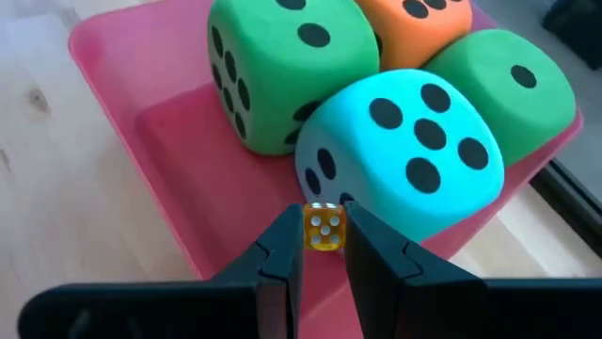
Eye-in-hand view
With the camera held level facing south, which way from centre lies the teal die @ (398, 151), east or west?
west
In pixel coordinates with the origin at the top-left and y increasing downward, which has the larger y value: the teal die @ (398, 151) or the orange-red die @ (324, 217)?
the orange-red die
